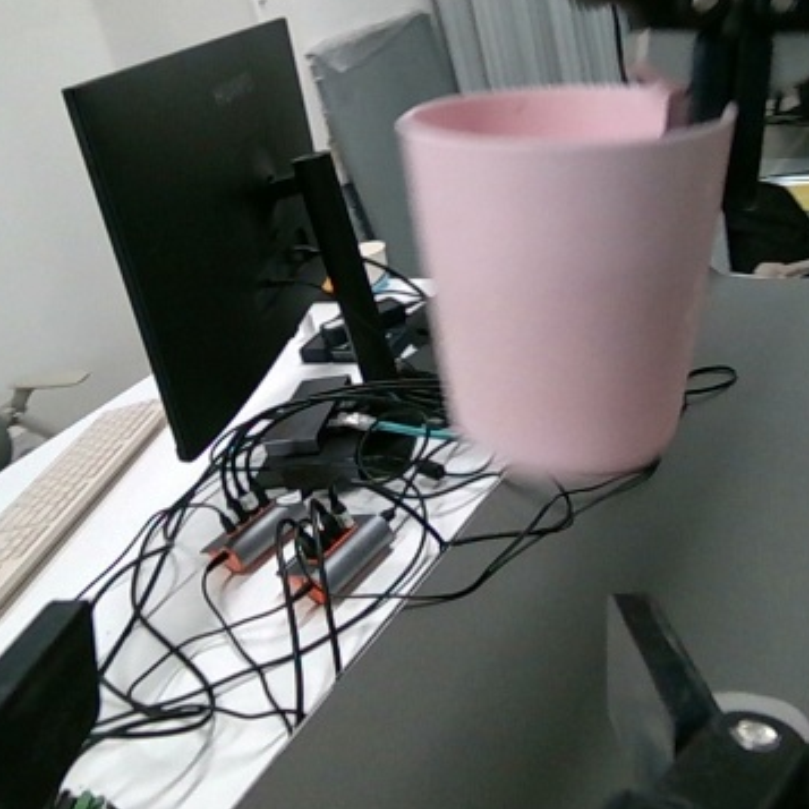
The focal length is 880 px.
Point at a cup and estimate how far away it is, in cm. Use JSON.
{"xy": [567, 207], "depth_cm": 22.0}
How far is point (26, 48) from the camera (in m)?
2.345
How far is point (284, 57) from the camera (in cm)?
107.5
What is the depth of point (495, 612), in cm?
69.6
